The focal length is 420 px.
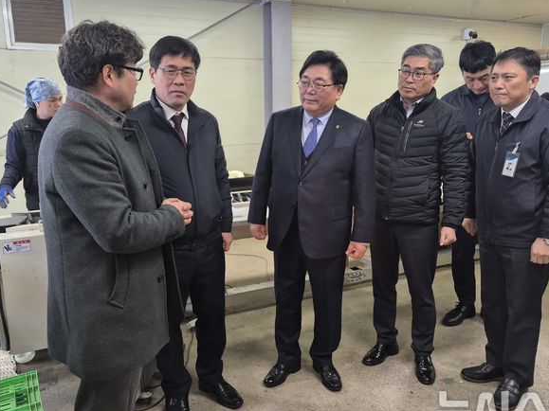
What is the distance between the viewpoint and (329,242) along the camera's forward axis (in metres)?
2.08

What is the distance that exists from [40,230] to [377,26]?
5.46 metres

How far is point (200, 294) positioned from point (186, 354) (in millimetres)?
835

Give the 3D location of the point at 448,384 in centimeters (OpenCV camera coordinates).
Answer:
(93, 96, 234)

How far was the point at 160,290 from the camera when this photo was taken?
1374 mm

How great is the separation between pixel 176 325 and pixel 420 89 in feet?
5.39

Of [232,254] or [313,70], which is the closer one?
[313,70]

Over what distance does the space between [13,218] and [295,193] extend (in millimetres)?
1824

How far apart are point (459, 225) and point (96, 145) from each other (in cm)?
187

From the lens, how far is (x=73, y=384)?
91.2 inches

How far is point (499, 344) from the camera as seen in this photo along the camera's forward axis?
2.31 meters

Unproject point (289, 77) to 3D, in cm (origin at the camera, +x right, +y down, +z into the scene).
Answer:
(19, -166, 545)

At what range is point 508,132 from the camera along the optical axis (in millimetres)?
2023

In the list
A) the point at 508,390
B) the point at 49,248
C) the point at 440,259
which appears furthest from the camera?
the point at 440,259

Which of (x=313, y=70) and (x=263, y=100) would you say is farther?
(x=263, y=100)

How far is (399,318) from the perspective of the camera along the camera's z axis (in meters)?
3.09

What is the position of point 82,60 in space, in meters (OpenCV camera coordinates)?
(-0.53, -0.40, 1.15)

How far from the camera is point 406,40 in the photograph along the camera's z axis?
636 centimetres

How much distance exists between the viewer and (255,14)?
17.2 ft

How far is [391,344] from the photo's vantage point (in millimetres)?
2573

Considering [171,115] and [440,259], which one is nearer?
[171,115]

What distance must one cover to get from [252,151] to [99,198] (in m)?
4.49

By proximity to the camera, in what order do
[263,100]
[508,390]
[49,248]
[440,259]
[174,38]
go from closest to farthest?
[49,248] < [174,38] < [508,390] < [440,259] < [263,100]
